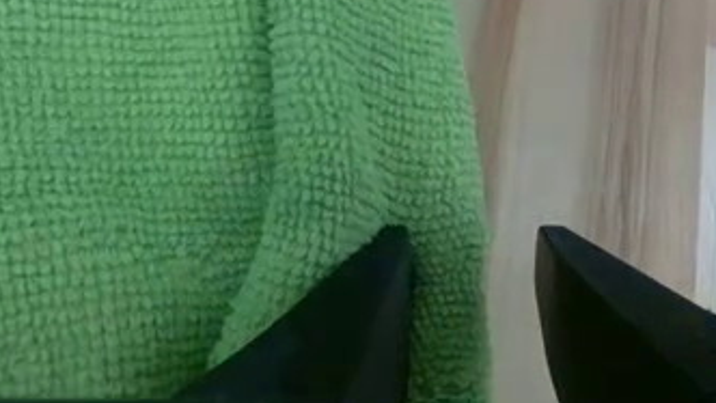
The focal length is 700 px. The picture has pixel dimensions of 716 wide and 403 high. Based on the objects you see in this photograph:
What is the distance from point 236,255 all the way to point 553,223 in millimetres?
55

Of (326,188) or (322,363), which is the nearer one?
(322,363)

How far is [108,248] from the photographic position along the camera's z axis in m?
0.10

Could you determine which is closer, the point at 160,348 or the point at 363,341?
the point at 363,341

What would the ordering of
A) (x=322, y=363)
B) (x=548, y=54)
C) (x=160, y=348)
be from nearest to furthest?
(x=322, y=363) < (x=160, y=348) < (x=548, y=54)

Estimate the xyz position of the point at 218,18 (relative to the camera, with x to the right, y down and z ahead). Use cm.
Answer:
(-2.2, -2.9, 11.0)

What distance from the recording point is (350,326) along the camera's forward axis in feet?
0.24

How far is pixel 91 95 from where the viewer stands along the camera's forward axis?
10.5 centimetres

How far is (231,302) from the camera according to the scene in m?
0.11

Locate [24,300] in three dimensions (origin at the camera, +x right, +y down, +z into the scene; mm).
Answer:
(-45, 13, 98)

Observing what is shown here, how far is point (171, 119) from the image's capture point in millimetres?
107

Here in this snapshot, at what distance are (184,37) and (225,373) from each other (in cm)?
6.2

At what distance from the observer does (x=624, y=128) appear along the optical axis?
129mm

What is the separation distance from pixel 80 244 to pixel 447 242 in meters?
0.05

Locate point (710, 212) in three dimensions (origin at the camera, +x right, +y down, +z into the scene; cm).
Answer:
(6.9, 0.2, 13.2)

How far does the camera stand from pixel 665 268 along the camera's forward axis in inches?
5.01

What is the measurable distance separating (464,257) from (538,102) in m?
0.03

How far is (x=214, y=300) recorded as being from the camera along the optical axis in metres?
0.11

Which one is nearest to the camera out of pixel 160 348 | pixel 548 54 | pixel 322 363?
pixel 322 363

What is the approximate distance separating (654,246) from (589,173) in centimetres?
1.9

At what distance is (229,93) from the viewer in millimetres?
109

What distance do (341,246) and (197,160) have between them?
2.6cm

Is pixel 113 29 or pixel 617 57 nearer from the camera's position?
pixel 113 29
